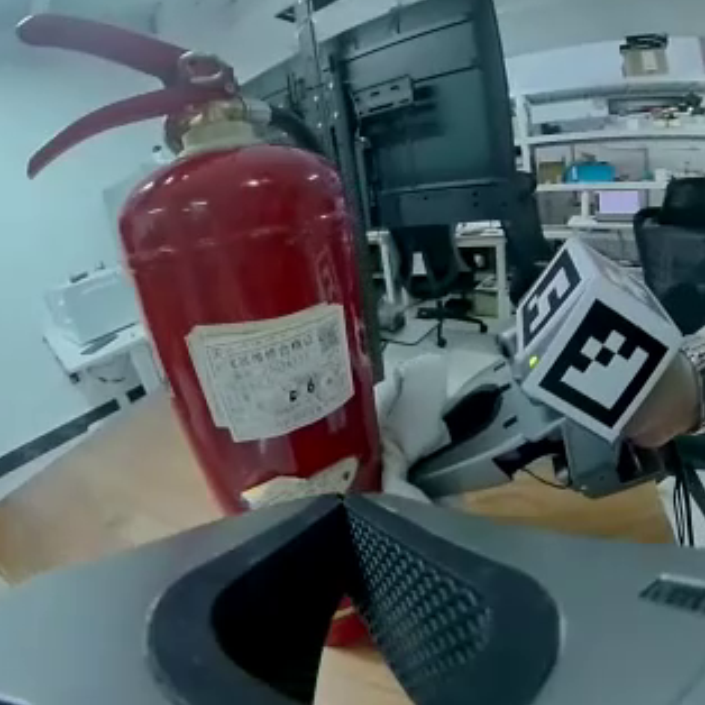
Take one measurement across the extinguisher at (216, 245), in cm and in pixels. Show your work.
Physical span ~ 10.7 cm
Opposite edges: (138, 290), (337, 176)
Apparent span = sqrt((337 - 138)**2 + (290 - 176)**2) = 229 px
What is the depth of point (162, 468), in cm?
52.2
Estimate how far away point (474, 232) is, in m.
2.205
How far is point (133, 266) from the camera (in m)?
0.141
